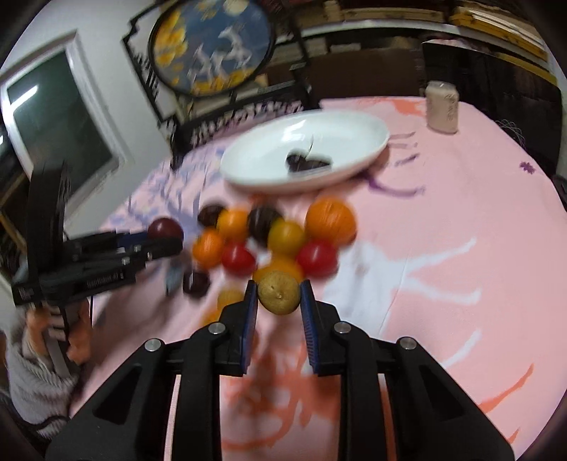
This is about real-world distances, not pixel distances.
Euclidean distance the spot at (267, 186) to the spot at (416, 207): 6.3in.
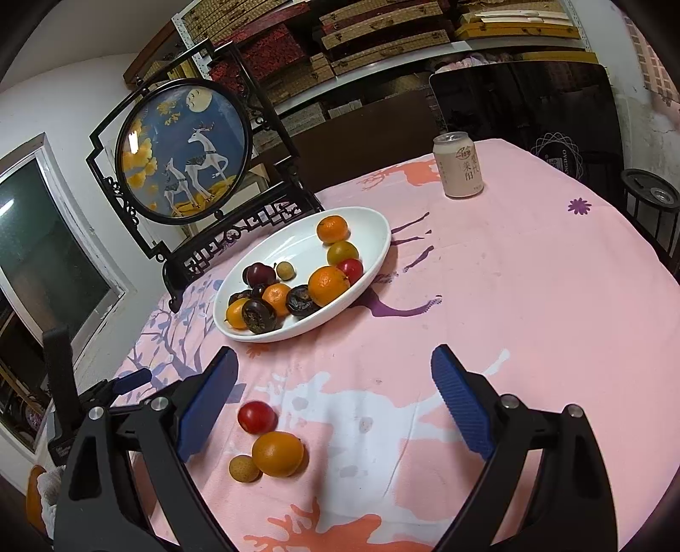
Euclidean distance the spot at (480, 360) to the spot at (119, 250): 60.5in.
